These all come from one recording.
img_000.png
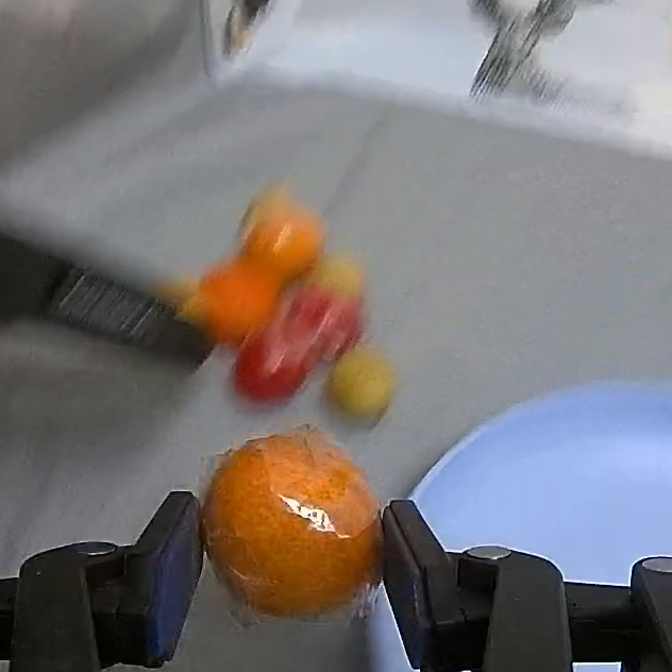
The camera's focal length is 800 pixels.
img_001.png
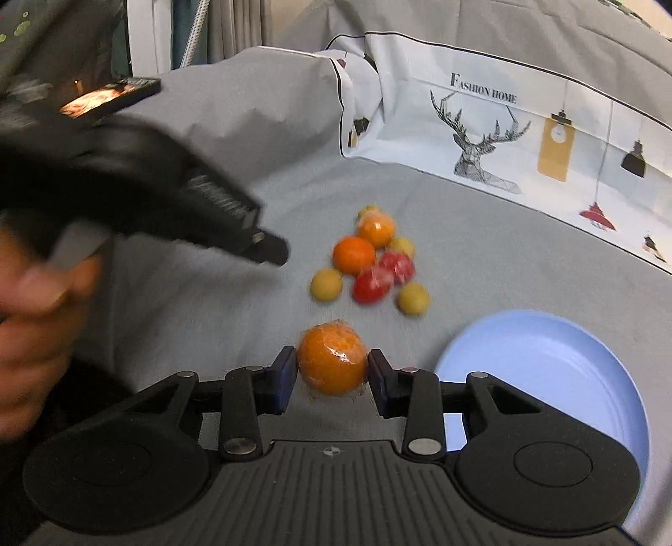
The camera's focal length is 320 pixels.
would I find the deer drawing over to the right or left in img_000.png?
right

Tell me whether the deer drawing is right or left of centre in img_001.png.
right

